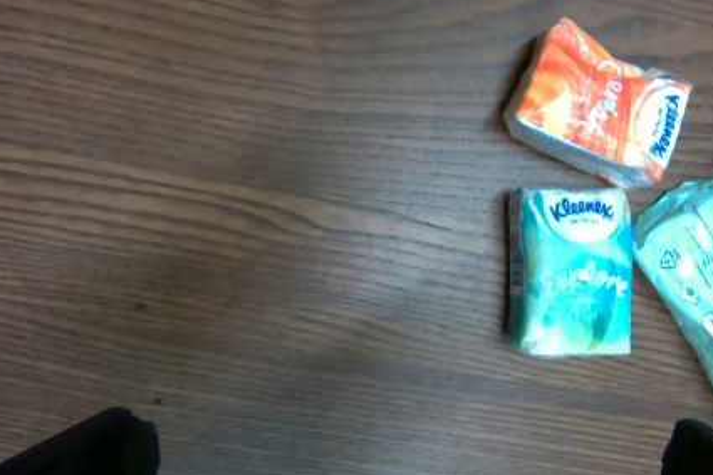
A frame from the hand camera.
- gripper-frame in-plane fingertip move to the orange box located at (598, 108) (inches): 3.4 to the right and 0.9 up
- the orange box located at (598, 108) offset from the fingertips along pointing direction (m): 0.172
